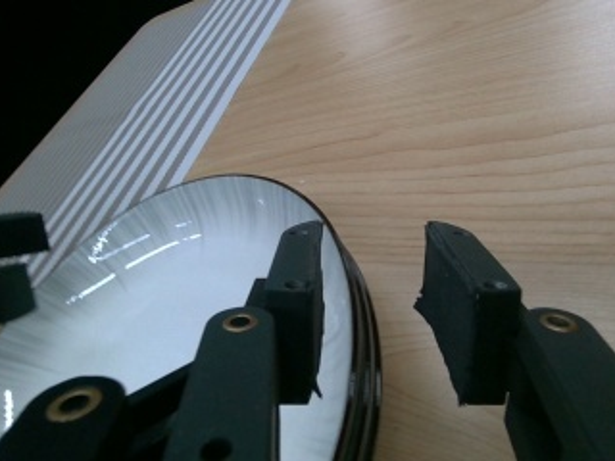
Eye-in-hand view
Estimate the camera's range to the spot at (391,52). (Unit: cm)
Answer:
The spot at (391,52) sits about 27.6 cm away.
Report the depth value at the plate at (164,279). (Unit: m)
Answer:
It's 0.207 m away.
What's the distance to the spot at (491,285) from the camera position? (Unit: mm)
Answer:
It's about 72 mm away.
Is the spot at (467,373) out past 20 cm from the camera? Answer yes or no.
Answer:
no
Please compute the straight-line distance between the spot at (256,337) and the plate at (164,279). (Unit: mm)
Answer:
roughly 153 mm
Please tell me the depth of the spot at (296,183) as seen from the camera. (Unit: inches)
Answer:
It's roughly 9.5 in from the lens.
